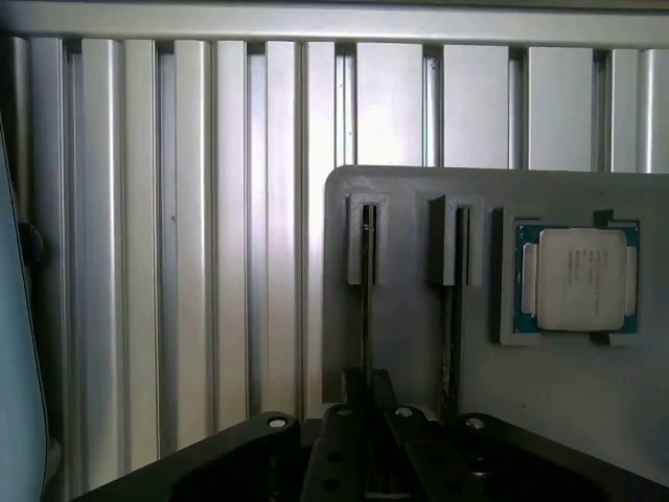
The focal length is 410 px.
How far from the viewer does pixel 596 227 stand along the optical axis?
17.3 cm

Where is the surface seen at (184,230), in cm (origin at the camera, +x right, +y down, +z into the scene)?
(-6.6, -1.1, 18.2)

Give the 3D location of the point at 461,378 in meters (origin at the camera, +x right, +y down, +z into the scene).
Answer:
(0.054, 0.051, 0.172)

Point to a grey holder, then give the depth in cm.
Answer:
(413,345), 18.1 cm

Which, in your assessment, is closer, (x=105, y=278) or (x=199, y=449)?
(x=199, y=449)

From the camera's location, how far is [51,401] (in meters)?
0.180

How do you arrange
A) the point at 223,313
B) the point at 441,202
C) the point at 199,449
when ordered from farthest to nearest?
the point at 223,313 → the point at 441,202 → the point at 199,449

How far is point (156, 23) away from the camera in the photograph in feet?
0.587

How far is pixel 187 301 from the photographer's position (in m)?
0.182

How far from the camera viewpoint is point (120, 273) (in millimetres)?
182

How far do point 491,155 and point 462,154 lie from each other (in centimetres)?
1.4

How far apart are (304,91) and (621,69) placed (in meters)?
0.148

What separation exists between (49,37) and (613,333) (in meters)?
0.276

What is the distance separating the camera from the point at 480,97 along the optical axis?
186 mm

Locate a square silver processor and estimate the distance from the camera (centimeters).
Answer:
(582, 279), 16.9 centimeters

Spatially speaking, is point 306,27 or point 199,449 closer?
point 199,449

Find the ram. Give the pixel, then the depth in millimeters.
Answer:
(367,303), 170 millimeters

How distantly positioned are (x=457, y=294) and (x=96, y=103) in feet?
0.572

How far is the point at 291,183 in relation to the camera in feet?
0.604

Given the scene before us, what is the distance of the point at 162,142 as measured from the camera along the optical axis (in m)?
0.182
